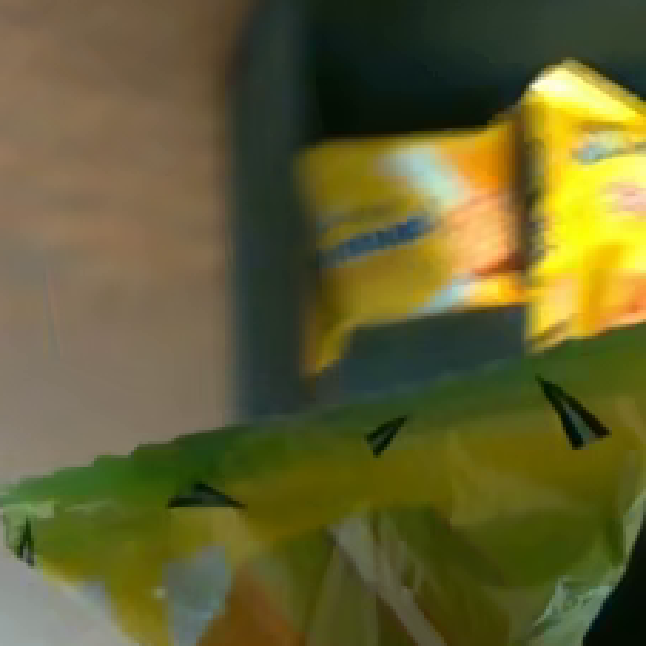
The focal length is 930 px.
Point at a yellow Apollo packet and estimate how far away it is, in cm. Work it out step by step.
Location: (411, 194)
Opposite edges: (316, 250), (515, 238)
Span in pixels = √((515 − 316)² + (250 − 238)²) = 199 px
Real span ≈ 5.8 cm
Depth = focal length × real span / span in pixels = 930 × 5.8 / 199 = 27.1 cm
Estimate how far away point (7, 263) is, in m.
0.250
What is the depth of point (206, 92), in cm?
27.1
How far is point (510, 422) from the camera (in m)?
0.078
